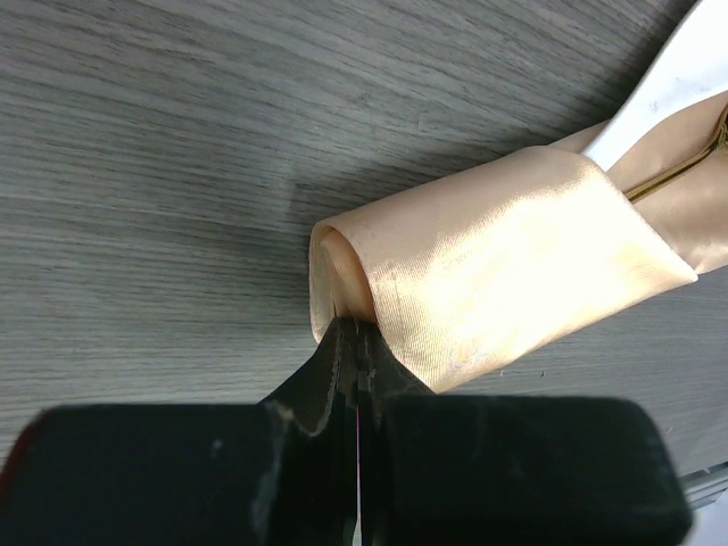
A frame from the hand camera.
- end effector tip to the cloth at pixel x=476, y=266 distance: 4.5 cm.
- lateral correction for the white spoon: Right.
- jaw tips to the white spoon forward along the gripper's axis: 7.0 cm.
